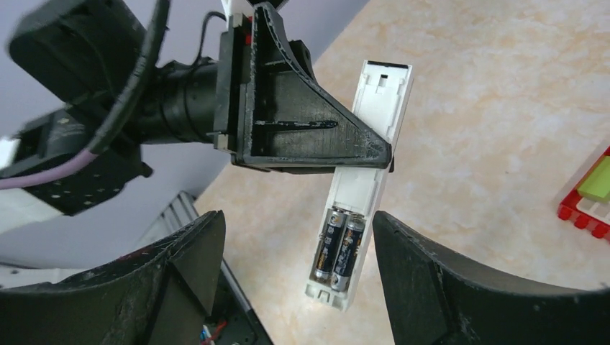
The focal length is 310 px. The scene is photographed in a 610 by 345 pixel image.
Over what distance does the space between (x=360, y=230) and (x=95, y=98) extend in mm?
195

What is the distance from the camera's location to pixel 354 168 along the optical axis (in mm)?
184

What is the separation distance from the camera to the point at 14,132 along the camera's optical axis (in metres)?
0.50

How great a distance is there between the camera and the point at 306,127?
184 mm

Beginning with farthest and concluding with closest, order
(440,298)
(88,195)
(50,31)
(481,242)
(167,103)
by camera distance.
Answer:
(481,242) → (88,195) → (167,103) → (50,31) → (440,298)

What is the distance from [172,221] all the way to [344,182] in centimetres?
62.9

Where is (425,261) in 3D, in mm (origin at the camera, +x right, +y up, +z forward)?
(34, -24, 87)

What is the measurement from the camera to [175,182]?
28.64 inches

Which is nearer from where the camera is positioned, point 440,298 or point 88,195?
point 440,298

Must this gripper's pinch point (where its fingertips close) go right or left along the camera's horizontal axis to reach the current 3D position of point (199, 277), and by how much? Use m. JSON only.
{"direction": "left", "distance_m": 0.034}

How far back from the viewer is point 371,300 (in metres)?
0.42

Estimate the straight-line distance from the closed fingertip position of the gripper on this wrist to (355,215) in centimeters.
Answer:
4.8

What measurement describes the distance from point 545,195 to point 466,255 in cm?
11.6

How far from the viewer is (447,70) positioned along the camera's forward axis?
51.3cm

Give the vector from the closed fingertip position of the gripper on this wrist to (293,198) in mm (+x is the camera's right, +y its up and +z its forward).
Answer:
(-17, -22, 414)

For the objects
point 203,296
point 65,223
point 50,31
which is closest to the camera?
point 203,296

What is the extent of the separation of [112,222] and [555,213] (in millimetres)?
787

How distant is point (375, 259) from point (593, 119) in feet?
1.06

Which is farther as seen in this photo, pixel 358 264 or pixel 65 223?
pixel 65 223

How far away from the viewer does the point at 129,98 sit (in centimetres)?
19.4

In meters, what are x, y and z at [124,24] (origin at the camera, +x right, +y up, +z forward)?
(-0.112, 0.093, 0.191)

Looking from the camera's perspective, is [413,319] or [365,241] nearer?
[413,319]

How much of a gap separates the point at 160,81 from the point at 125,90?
1.33 inches

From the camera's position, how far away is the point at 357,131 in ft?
0.58

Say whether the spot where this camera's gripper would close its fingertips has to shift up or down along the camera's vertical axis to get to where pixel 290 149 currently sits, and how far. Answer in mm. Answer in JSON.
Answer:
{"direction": "up", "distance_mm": 36}

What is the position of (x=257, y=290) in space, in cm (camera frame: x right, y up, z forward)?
(-8.0, -19.3, 52.0)

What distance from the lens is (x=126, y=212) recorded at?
68.9 centimetres
